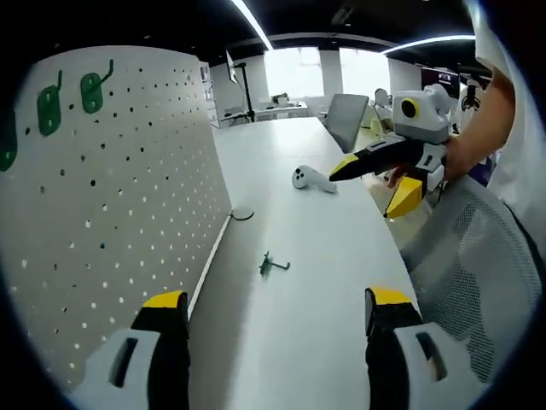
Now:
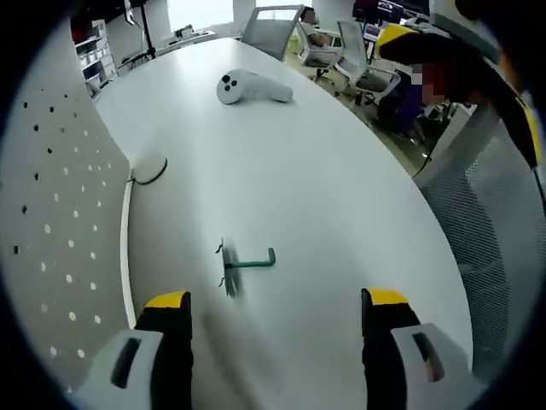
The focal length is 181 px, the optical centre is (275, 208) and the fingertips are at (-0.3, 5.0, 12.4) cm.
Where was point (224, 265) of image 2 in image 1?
[264, 260]
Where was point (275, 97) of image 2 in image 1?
[325, 189]
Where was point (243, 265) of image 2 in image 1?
[273, 264]
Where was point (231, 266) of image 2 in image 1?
[267, 262]
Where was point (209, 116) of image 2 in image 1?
[284, 190]
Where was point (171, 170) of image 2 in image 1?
[255, 218]
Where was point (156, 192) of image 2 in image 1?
[243, 227]
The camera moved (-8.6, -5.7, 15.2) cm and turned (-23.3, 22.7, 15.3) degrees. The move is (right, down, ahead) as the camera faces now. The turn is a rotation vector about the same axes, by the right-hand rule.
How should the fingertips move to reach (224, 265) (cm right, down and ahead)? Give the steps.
In image 1: (264, 260)
Lens distortion: small
With the camera's turn undone = (264, 260) rotated by (23.3, -22.7, -15.3) degrees = (193, 198)
Shift in y = 198 - 265 = -67 px
Pixels from centre = 198 - 208 = -10 px
Depth = (focal length · move down - pixels from centre · move ahead) / shift = (181 · (-5.7) - (-10) · 15.2) / (-67) = (-1031.7 - (-152)) / (-67) = -879.7 / (-67) = 13.1 cm
Right of the camera ≈ -3.9 cm
Down from the camera ≈ 4.3 cm
Offset = (right, down, depth) - fingertips = (-3.9, 4.3, 13.1) - (-0.3, 5.0, 12.4) = (-3.6, -0.7, 0.7) cm
Between the fingers? maybe
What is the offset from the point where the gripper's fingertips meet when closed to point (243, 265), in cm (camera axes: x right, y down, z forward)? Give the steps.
In image 1: (273, 264)
Lens distortion: small
With the camera's turn undone = (273, 264) rotated by (23.3, -22.7, -15.3) degrees = (204, 198)
Shift in y = 198 - 265 = -67 px
Pixels from centre = 198 - 208 = -10 px
Depth = (focal length · move down - pixels from centre · move ahead) / shift = (181 · (-5.7) - (-10) · 15.2) / (-67) = (-1031.7 - (-152)) / (-67) = -879.7 / (-67) = 13.1 cm
Right of the camera ≈ -2.4 cm
Down from the camera ≈ 4.3 cm
Offset = (right, down, depth) - fingertips = (-2.4, 4.3, 13.1) - (-0.3, 5.0, 12.4) = (-2.1, -0.7, 0.7) cm
Between the fingers? maybe
